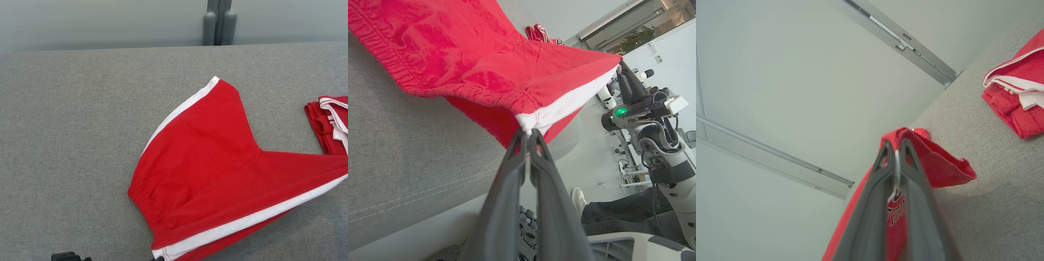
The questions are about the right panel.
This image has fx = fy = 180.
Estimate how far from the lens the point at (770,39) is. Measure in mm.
Roughly 689 millimetres.
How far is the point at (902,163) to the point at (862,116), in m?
roughly 0.797 metres
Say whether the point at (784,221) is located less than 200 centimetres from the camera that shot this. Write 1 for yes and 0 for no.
1
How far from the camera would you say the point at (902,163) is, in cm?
Depth: 8.1 centimetres.
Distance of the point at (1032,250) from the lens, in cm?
Maybe 12.8 centimetres.
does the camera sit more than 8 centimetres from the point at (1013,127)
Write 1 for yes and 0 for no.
1
